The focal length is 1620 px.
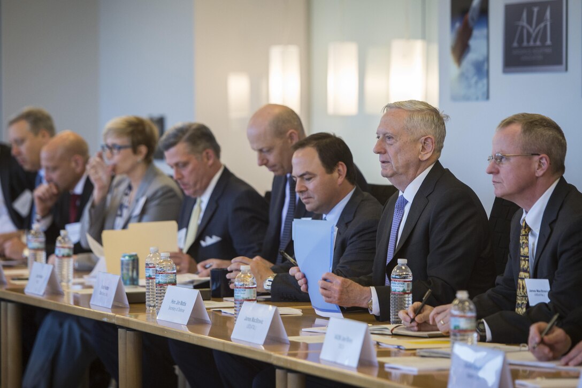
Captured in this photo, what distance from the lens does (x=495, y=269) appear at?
6027 mm

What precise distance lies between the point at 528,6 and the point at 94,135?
801 centimetres

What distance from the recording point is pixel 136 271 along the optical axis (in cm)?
781

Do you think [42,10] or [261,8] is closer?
[261,8]

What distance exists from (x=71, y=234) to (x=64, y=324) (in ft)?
7.04

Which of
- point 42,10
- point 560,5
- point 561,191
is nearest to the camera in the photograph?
point 561,191

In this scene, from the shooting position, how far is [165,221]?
8323 mm

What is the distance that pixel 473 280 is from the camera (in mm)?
5985

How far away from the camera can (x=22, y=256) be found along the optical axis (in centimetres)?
1075

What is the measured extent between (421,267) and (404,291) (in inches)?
17.0

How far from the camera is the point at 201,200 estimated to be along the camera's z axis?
903 cm

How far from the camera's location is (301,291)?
6708 mm

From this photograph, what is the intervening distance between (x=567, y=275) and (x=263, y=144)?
13.3ft

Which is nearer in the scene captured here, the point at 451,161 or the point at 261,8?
the point at 451,161

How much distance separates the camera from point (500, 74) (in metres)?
8.12

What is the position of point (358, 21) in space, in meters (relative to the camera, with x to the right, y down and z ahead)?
(0.48, -1.24, 11.61)

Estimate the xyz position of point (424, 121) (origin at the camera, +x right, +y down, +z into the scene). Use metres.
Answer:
(0.50, -0.27, 6.13)

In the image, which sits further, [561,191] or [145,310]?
[145,310]

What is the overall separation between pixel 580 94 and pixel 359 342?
10.8ft

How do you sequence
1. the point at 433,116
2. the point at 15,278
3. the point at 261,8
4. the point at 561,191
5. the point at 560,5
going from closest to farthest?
the point at 561,191 < the point at 433,116 < the point at 560,5 < the point at 15,278 < the point at 261,8

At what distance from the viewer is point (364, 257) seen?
21.9 ft

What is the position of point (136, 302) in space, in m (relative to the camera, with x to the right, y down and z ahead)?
(-0.67, 0.47, 7.05)

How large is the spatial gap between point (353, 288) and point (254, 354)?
0.83 metres
